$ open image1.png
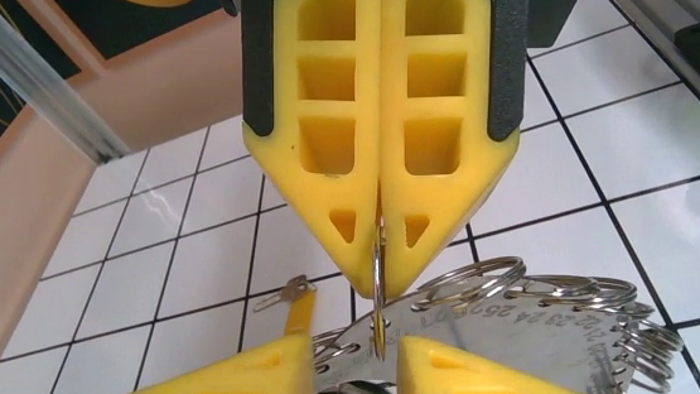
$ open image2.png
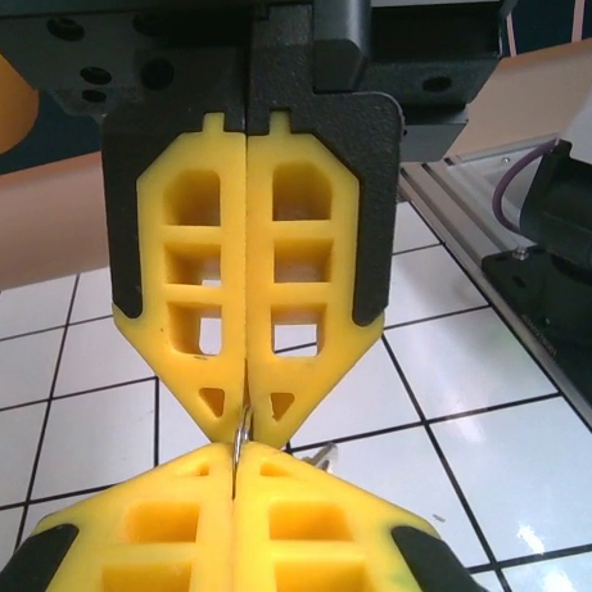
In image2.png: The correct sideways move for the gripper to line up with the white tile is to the right.
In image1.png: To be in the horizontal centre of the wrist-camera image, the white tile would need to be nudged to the left.
